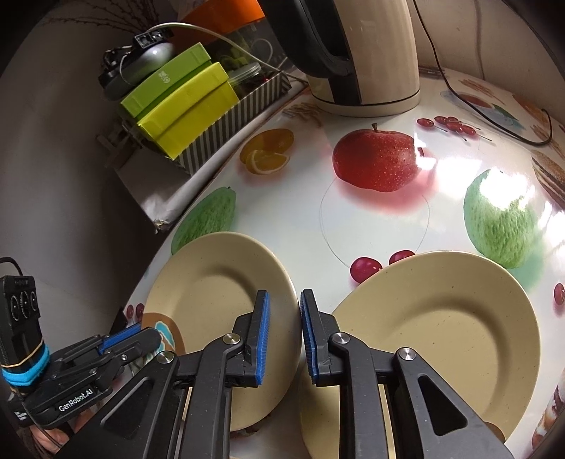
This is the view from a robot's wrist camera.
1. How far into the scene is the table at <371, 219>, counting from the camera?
It's 14.2 cm away.
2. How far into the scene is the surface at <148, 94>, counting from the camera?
It's 21.5 cm away.
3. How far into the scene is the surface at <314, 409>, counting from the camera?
It's 8.5 cm away.
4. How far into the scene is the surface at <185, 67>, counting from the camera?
It's 21.8 cm away.
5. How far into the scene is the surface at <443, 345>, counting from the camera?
It's 8.2 cm away.
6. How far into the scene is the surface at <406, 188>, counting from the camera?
It's 14.1 cm away.
